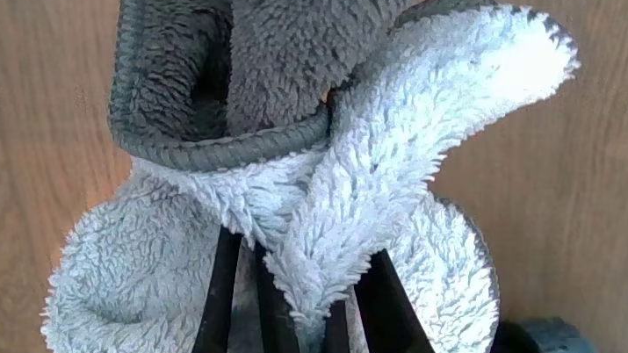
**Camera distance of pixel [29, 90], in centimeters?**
44 cm

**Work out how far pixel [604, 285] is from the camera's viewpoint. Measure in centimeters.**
64 cm

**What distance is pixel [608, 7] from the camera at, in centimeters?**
54 cm

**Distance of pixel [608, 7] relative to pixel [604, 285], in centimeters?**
29 cm

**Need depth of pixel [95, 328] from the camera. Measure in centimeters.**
12 cm

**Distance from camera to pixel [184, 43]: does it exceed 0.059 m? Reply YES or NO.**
YES

